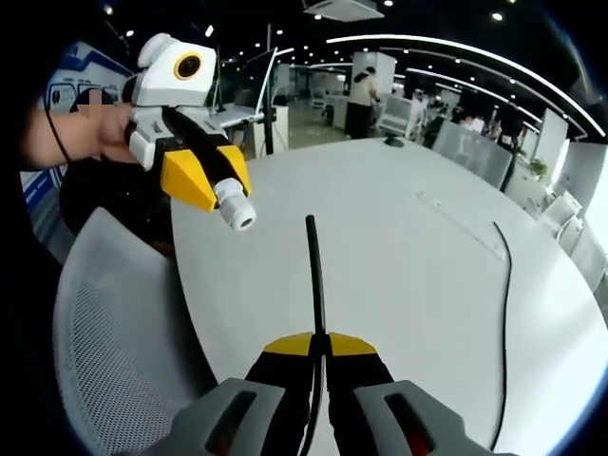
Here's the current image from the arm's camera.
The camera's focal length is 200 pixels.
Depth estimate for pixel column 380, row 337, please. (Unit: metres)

0.224 meters

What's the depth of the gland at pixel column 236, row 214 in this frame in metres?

0.107 meters

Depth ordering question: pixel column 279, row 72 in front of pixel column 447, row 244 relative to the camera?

no

